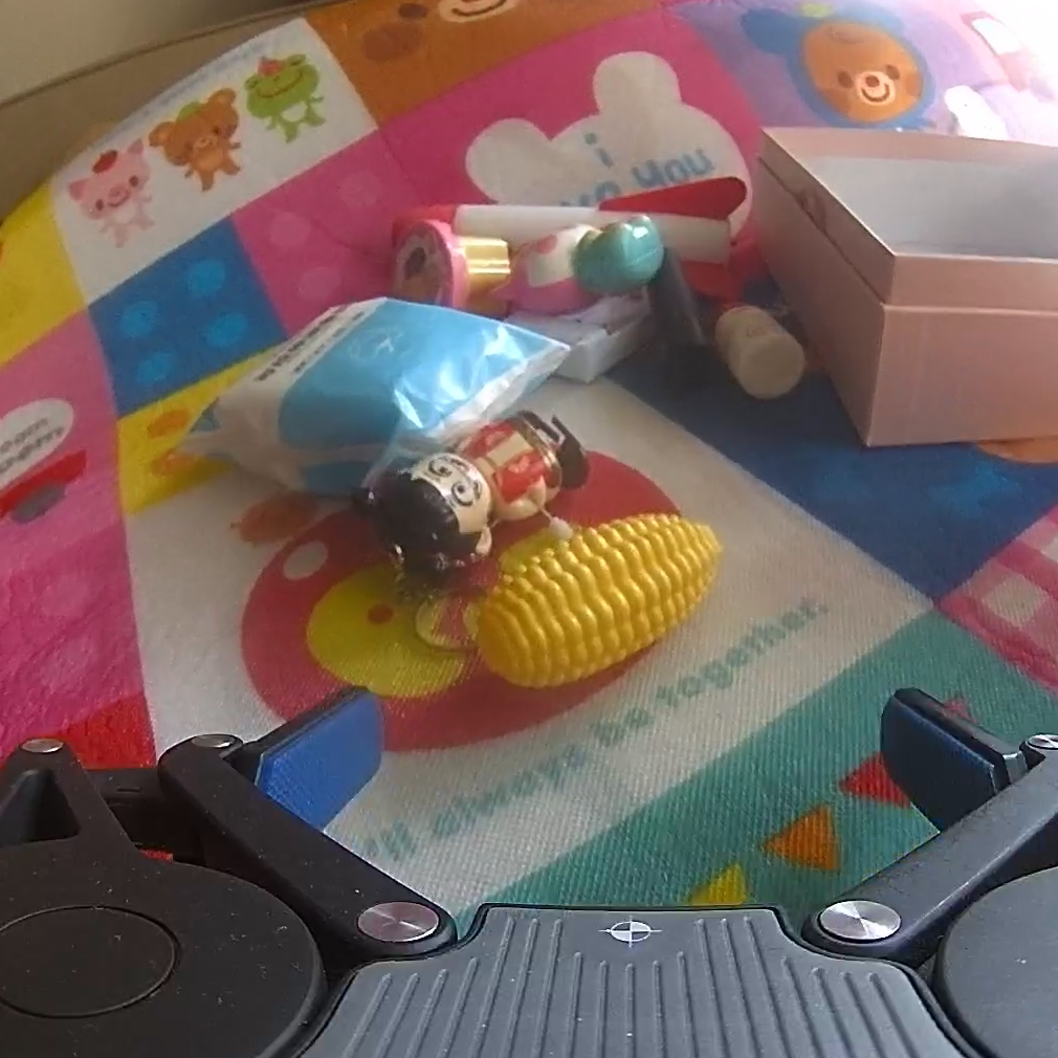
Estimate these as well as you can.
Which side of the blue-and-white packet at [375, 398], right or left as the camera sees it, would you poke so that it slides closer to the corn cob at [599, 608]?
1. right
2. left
2
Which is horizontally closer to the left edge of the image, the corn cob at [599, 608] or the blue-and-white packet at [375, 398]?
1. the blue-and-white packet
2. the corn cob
1
